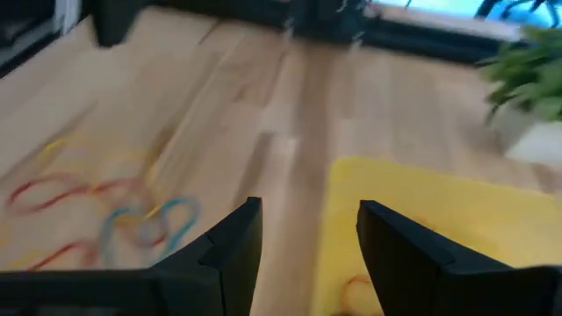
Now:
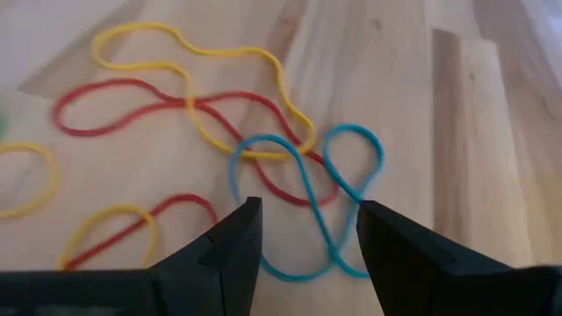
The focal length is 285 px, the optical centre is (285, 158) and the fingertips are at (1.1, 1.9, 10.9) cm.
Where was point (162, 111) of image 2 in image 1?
[74, 196]
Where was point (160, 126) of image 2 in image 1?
[72, 205]
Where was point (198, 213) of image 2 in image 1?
[82, 254]
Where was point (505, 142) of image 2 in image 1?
[277, 202]
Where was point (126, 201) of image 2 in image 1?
[42, 249]
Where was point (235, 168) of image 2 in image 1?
[110, 228]
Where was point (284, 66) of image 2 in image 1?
[157, 161]
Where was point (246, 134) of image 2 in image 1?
[120, 208]
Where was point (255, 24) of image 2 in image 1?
[146, 134]
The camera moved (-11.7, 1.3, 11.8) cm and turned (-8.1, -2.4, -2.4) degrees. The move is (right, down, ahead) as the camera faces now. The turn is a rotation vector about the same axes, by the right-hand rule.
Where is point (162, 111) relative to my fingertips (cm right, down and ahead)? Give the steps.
Same point in image 1: (74, 196)
Lens distortion: too large to triangulate
Depth ≈ 14.5 cm
Right of the camera = (x - centre x) · depth / focal length = (162 - 285) · 14.5 / 285 = -6.3 cm
Down from the camera = (y - centre y) · depth / focal length = (111 - 158) · 14.5 / 285 = -2.4 cm
From the fingertips = (right, down, depth) - fingertips = (-6.3, -2.4, 14.5) - (1.1, 1.9, 10.9) = (-7.4, -4.3, 3.6) cm
Between the fingers? no
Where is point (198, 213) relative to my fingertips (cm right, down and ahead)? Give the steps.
Same point in image 1: (82, 254)
Lens distortion: small
With the camera's turn undone = (82, 254) rotated by (8.1, 2.4, 2.4) degrees = (103, 201)
Parallax in x = 103 - 198 = -95 px
Pixels from centre = 103 - 285 = -182 px
Depth = (focal length · move right - pixels from centre · move ahead) / parallax = (285 · (-11.7) - (-182) · 11.8) / (-95) = (-3334.5 - (-2147.6)) / (-95) = -1186.9 / (-95) = 12.5 cm
Right of the camera = (x - centre x) · depth / focal length = (198 - 285) · 12.5 / 285 = -3.8 cm
Down from the camera = (y - centre y) · depth / focal length = (213 - 158) · 12.5 / 285 = 2.4 cm
From the fingertips = (right, down, depth) - fingertips = (-3.8, 2.4, 12.5) - (1.1, 1.9, 10.9) = (-4.9, 0.5, 1.6) cm
Between the fingers? maybe
